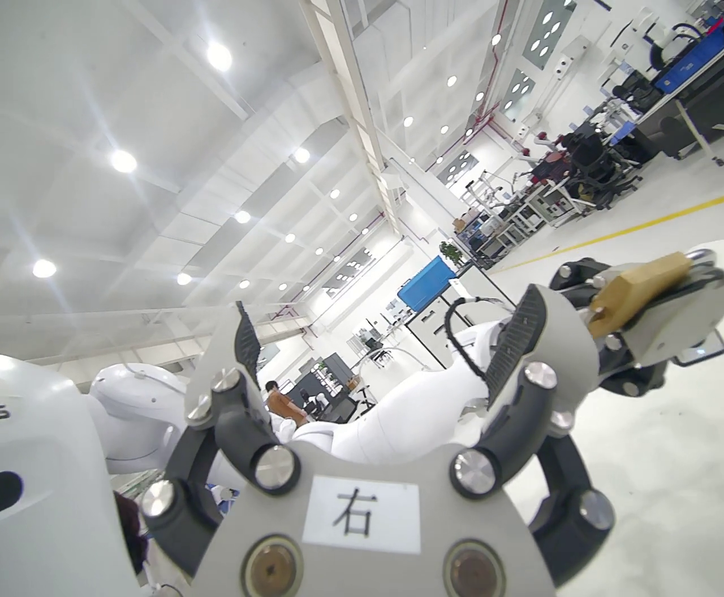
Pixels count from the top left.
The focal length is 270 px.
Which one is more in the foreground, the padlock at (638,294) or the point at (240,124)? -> the padlock at (638,294)
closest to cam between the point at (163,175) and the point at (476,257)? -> the point at (163,175)
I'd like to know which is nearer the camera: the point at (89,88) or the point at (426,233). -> the point at (89,88)
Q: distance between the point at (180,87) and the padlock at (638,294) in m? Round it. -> 3.9 m
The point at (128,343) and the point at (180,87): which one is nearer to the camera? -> the point at (180,87)
